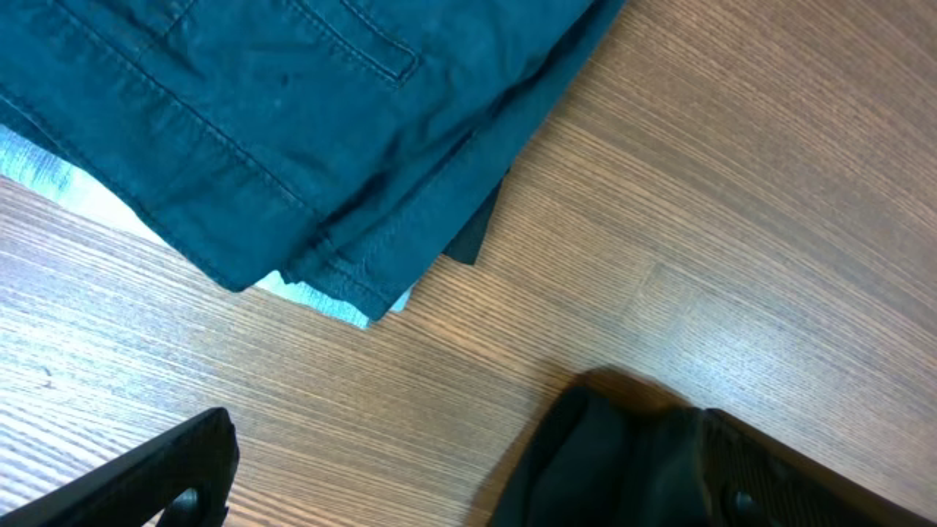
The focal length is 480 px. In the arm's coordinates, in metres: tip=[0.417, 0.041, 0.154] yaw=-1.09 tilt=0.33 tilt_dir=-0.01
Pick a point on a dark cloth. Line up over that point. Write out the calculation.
Dark cloth: at (303, 129)
Going straight down, the gripper lands at: (417, 277)
Error right in the image ≈ -0.043 m
Error up in the image ≈ 0.066 m
Image right, in the arm's axes = (cos(yaw), sin(yaw)) = (cos(-1.09), sin(-1.09)) = (0.462, -0.887)
Image up, in the arm's axes = (-sin(yaw), cos(yaw)) = (0.887, 0.462)
Move = error right * image right + error up * image up = -0.043 * (0.462, -0.887) + 0.066 * (0.887, 0.462) = (0.039, 0.069) m
New position = tip + move = (0.417, 0.041) + (0.039, 0.069) = (0.456, 0.110) m
Distance to move = sqrt(0.039^2 + 0.069^2) = 0.079 m
Lined up before moving (within 0.02 m)? 0.079 >= 0.02, so no
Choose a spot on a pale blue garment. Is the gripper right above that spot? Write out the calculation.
Pale blue garment: at (56, 180)
Going straight down, the gripper lands at: (417, 277)
Error right in the image ≈ -0.157 m
Error up in the image ≈ 0.049 m
Image right, in the arm's axes = (cos(yaw), sin(yaw)) = (cos(-1.09), sin(-1.09)) = (0.462, -0.887)
Image up, in the arm's axes = (-sin(yaw), cos(yaw)) = (0.887, 0.462)
Move = error right * image right + error up * image up = -0.157 * (0.462, -0.887) + 0.049 * (0.887, 0.462) = (-0.029, 0.162) m
New position = tip + move = (0.417, 0.041) + (-0.029, 0.162) = (0.388, 0.203) m
Distance to move = sqrt((-0.029)^2 + 0.162^2) = 0.165 m
Lined up (within 0.02 m)? 0.165 >= 0.02, so no
